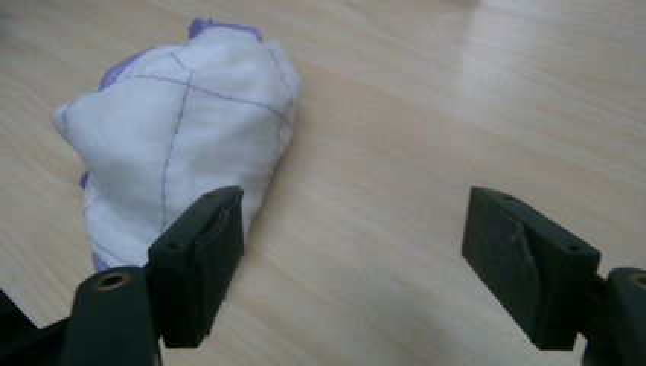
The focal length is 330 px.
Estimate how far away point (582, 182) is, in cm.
15.3
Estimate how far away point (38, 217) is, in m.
0.165
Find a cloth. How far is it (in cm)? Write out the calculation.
Location: (179, 131)
Opposite edges: (88, 167), (295, 107)
Span in the image = sqrt((295 - 88)**2 + (167 - 107)**2) = 216 px
Real span ~ 9.2 cm
Distance = focal length * real span / span in the image = 330 * 9.2 / 216 = 14.1 cm
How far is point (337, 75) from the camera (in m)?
0.204
